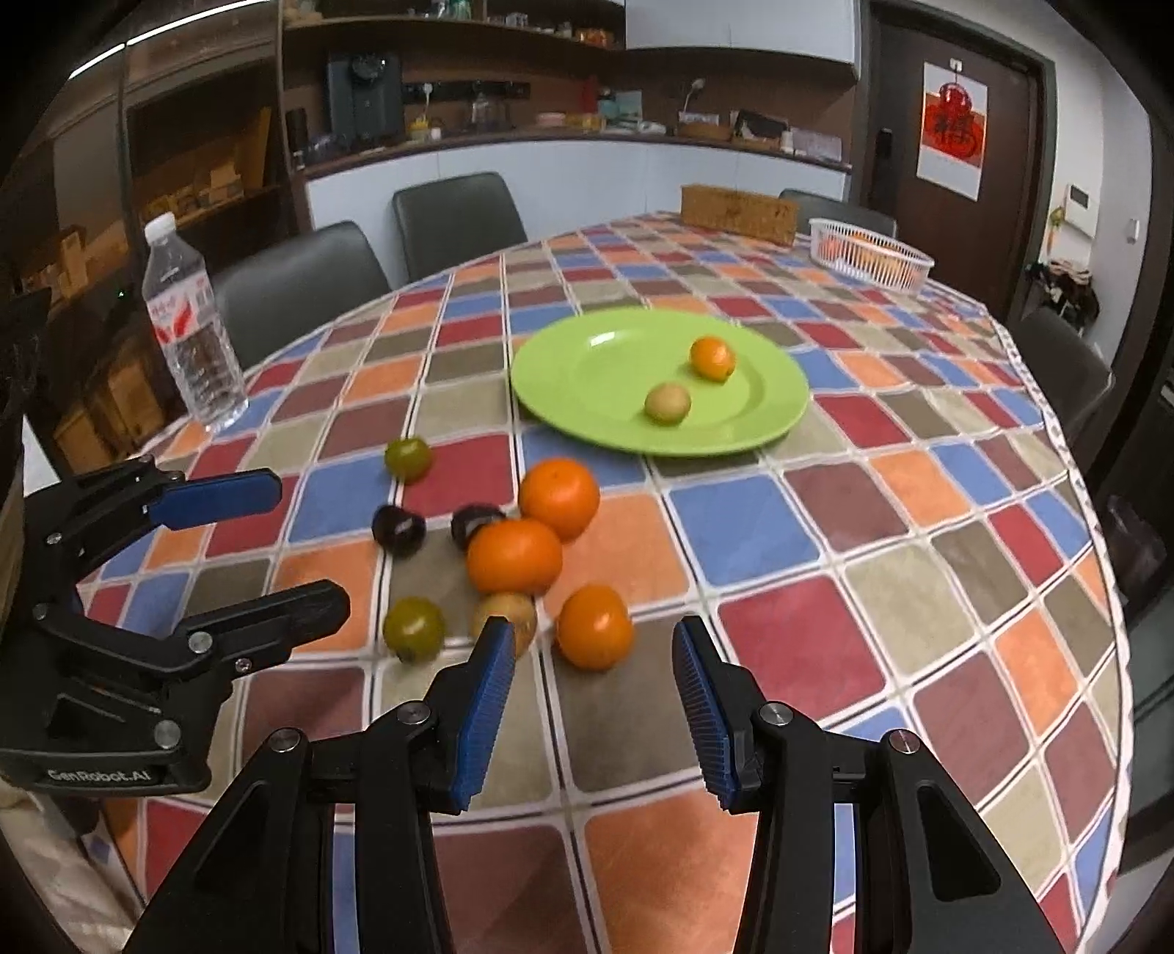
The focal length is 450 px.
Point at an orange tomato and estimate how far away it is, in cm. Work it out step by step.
Position in the image: (593, 634)
Endpoints: (571, 595), (616, 662)
Size in the image = √((616 − 571)² + (662 − 595)²) = 81 px
Actual size ≈ 3.1 cm
Distance from the camera = focal length × actual size ÷ size in the image = 450 × 3.1 ÷ 81 = 17.2 cm
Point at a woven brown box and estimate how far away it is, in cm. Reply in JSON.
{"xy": [706, 207], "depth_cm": 80.1}
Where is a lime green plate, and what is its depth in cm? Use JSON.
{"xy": [585, 376], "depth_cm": 33.4}
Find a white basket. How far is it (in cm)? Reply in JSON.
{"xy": [858, 253], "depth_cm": 61.6}
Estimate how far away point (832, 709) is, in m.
0.157
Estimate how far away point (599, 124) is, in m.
1.627
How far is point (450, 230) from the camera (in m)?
0.967
